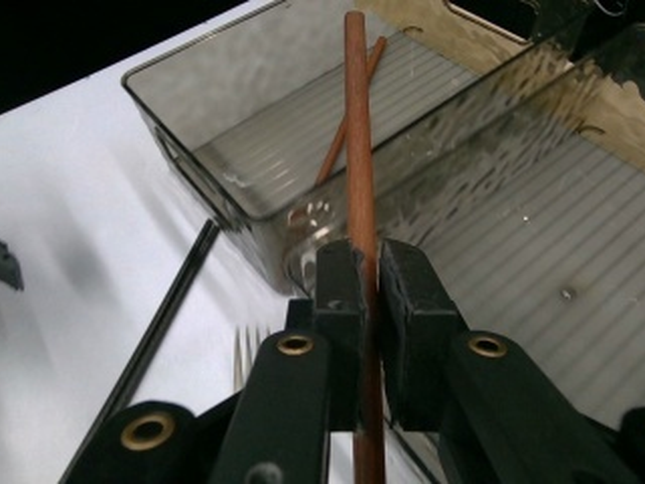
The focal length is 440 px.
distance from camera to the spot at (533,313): 239 millimeters
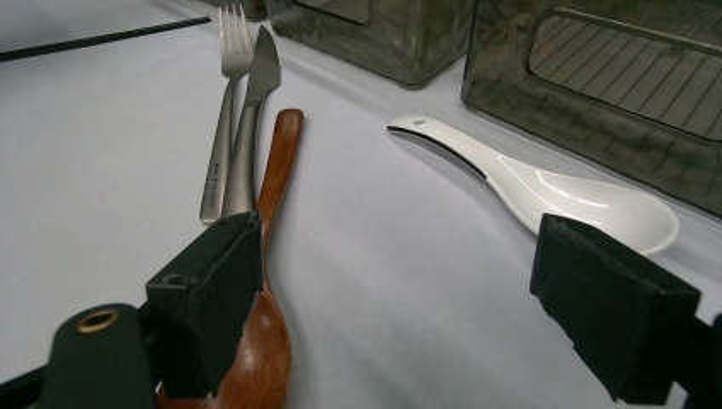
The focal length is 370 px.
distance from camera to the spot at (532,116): 182 millimeters
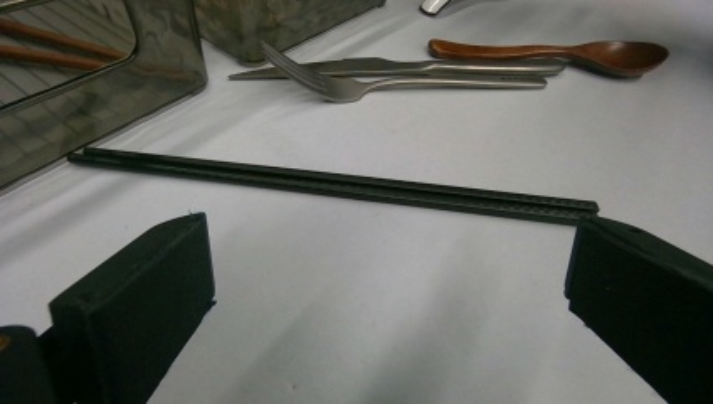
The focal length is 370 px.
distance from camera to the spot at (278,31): 217 millimeters
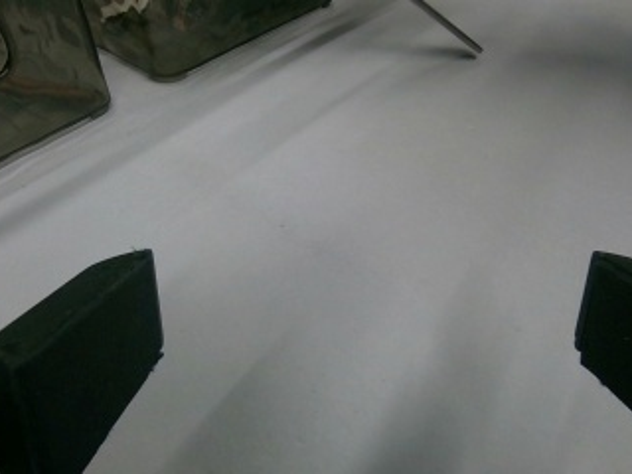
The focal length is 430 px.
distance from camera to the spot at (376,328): 139 millimeters
